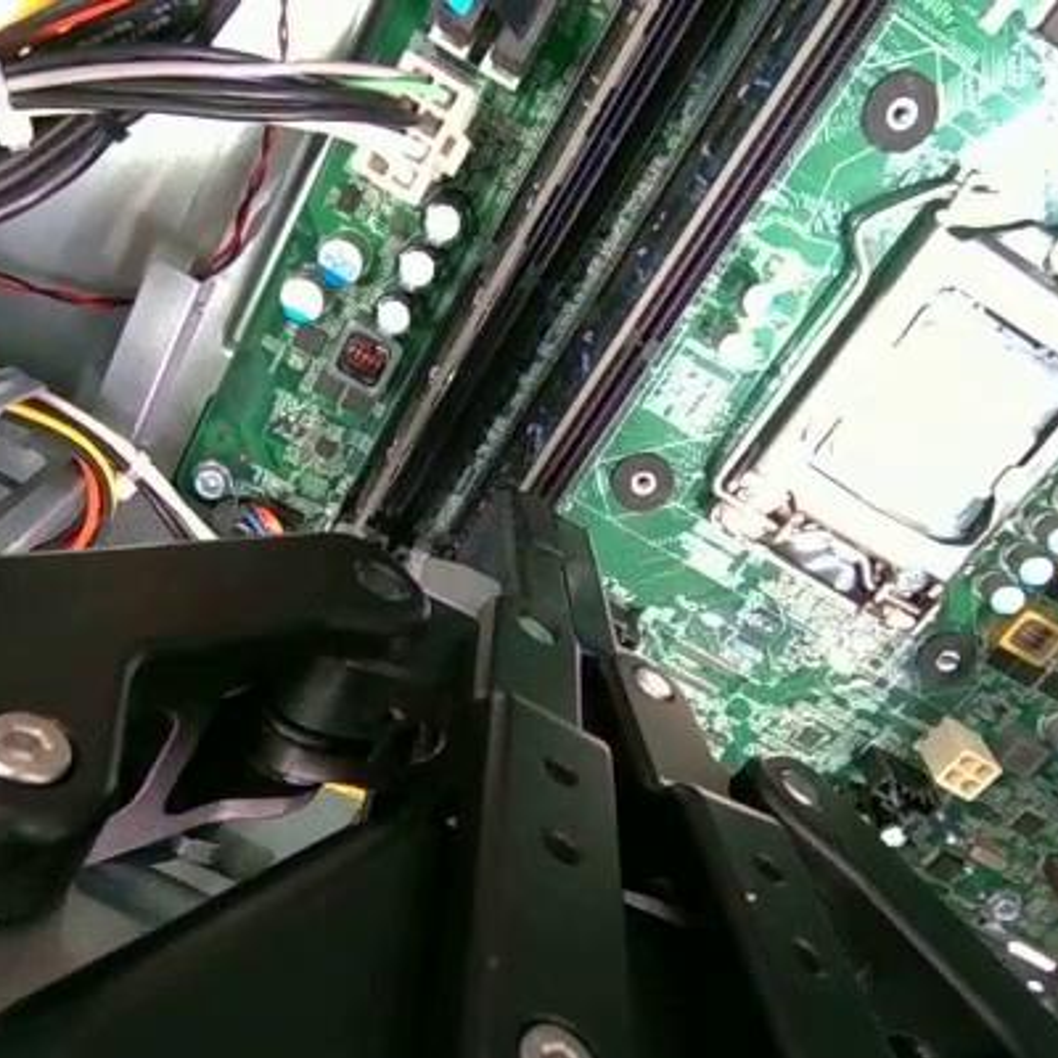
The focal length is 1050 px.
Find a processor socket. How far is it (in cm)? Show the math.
Position in the image: (961, 371)
Edges: (826, 331), (1025, 497)
Apparent span = √((1025 - 826)² + (497 - 331)²) = 259 px
Actual span ≈ 4.9 cm
Depth = focal length · actual span / apparent span = 1050 · 4.9 / 259 = 19.9 cm
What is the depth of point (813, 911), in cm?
9.0
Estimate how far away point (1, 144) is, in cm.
13.4
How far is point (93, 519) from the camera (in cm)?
19.1
